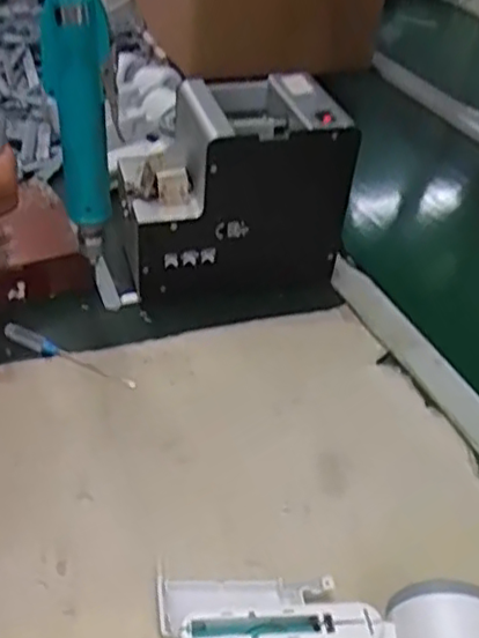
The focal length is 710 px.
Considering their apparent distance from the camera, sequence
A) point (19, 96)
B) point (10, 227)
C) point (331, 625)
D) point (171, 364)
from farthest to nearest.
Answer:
point (19, 96), point (10, 227), point (171, 364), point (331, 625)

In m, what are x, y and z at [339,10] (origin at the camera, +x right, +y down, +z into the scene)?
(0.133, -0.425, 1.139)

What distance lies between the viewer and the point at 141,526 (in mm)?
446

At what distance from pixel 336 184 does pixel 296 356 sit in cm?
15.0

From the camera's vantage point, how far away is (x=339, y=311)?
2.160 feet

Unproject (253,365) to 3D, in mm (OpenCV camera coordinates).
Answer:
(11, 40, 592)

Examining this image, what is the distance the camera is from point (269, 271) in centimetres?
65.5

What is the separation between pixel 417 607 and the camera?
1.203ft

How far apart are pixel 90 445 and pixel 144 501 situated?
0.061m

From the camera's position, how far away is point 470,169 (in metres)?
1.861

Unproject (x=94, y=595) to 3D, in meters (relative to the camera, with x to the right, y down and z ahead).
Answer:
(-0.086, 0.165, 0.400)

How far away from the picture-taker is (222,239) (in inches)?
25.18

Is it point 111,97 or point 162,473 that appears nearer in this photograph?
point 162,473

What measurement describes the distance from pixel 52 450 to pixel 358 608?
236 mm

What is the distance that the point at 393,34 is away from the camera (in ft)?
5.307

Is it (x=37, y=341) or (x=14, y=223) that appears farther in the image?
(x=14, y=223)

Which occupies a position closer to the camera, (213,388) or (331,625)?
(331,625)

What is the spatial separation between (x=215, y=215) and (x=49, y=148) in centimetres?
33.1

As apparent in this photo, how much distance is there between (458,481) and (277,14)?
32.88 inches

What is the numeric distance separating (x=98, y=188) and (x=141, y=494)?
0.771 feet

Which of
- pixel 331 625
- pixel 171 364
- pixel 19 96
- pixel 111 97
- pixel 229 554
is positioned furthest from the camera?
pixel 19 96

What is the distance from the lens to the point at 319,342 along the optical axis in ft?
2.033

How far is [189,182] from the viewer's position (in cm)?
64.1
